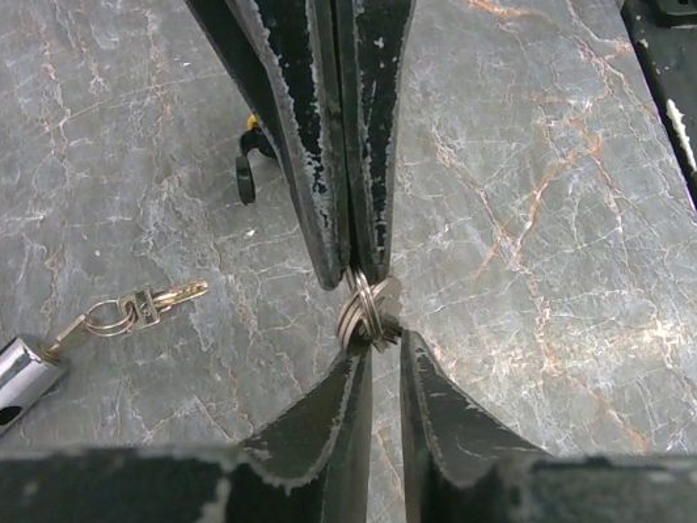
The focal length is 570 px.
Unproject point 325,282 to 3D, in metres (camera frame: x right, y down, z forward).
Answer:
(-0.004, 0.004, 0.101)

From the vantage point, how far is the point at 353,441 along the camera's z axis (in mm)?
81

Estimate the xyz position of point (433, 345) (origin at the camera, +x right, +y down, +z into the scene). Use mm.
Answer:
(39, 38, 255)

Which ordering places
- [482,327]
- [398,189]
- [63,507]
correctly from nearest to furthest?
[63,507] → [482,327] → [398,189]

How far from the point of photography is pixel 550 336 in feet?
0.828

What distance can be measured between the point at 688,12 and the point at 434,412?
335 mm

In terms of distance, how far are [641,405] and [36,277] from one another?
0.945ft

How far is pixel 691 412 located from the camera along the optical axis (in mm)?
234

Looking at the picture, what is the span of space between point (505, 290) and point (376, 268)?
0.179 metres

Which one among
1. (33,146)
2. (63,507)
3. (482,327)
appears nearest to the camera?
(63,507)

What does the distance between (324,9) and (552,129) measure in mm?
253

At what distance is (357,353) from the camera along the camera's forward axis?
0.124 m

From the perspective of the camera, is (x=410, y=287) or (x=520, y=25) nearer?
(x=410, y=287)

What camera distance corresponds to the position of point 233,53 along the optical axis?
11.0cm

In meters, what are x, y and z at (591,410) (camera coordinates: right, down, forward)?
(0.106, 0.065, 0.238)

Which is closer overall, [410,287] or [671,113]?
[410,287]

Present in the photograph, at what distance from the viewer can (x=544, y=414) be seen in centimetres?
23.9

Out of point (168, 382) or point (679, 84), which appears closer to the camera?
point (168, 382)

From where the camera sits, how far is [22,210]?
0.987 feet

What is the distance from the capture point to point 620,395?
0.785 ft

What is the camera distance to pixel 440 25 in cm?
33.3

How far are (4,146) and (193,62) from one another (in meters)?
0.110

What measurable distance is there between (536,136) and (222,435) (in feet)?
0.706
